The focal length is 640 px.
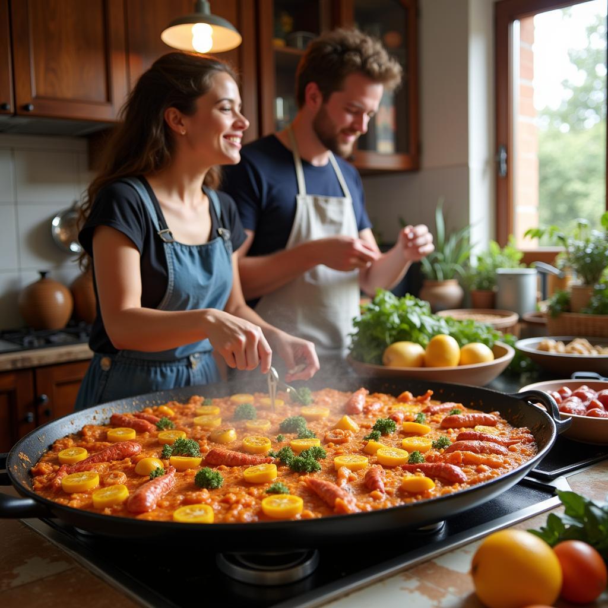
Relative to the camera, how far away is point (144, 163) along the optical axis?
184 cm

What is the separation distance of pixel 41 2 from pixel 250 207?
4.66ft

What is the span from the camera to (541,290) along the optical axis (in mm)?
3590

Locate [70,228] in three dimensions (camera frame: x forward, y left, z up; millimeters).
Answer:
(3385, 1232, 399)

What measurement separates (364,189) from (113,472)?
3801mm

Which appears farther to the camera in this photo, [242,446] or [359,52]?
[359,52]

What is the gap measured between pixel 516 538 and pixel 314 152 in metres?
1.99

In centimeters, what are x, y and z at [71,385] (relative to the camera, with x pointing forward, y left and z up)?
(288, 104, -36)

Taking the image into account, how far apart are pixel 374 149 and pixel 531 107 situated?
1053 millimetres

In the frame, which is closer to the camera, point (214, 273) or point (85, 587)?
point (85, 587)

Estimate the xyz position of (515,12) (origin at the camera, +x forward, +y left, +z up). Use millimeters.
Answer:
(3992, -1316, 1815)

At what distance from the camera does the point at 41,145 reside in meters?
3.33

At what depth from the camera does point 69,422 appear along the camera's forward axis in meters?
1.53

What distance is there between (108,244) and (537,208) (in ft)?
10.6

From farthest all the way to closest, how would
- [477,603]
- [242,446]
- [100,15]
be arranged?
[100,15] → [242,446] → [477,603]

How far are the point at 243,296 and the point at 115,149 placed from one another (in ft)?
2.50

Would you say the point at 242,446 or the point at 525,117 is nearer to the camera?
the point at 242,446

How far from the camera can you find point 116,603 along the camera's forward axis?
86 cm

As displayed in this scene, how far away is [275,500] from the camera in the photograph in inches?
41.7

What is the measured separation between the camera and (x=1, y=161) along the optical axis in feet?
10.6

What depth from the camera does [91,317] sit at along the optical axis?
337cm

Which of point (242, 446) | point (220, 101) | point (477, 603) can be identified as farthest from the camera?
point (220, 101)

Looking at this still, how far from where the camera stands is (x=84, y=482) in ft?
3.80
